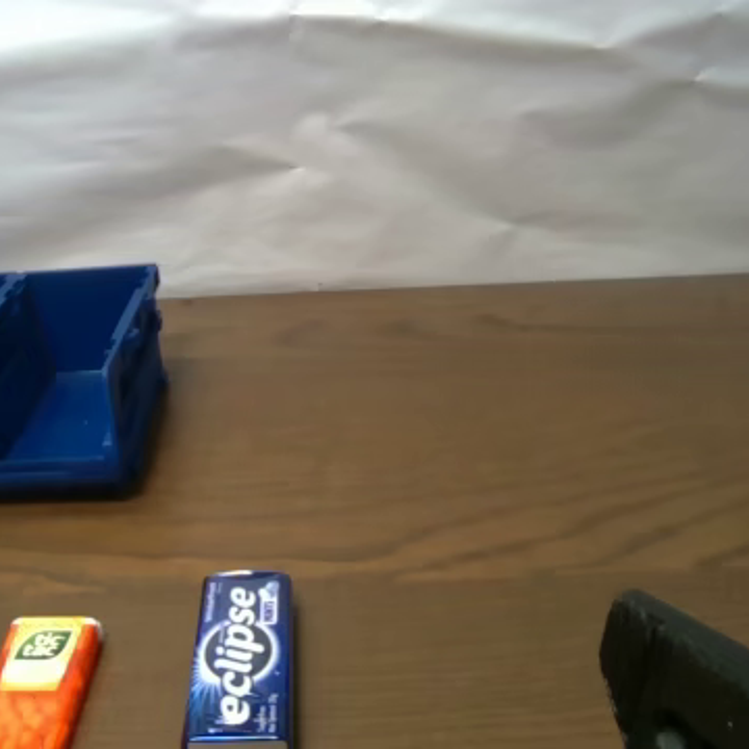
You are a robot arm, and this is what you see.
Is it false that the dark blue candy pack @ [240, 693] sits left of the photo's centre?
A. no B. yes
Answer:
A
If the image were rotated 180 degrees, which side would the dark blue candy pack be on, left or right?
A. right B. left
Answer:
A
